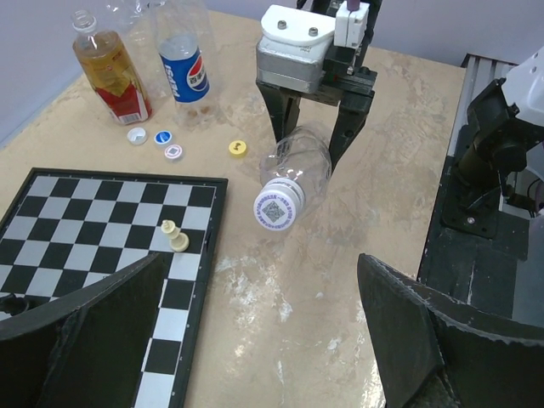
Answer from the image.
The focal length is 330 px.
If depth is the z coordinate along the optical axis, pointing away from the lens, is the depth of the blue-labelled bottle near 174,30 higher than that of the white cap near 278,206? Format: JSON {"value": "yes"}
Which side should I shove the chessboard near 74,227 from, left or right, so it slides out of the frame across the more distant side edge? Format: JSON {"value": "left"}
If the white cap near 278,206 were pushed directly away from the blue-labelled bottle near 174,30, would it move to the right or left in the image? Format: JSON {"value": "right"}
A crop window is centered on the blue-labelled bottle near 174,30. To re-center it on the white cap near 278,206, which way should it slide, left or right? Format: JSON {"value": "right"}
